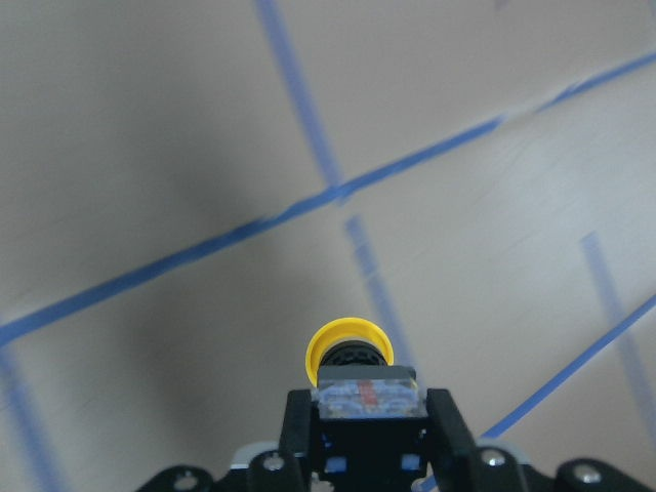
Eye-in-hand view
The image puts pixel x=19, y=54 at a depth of 30.4 cm.
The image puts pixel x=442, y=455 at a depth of 13.1 cm.
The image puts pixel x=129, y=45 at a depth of 33.3 cm.
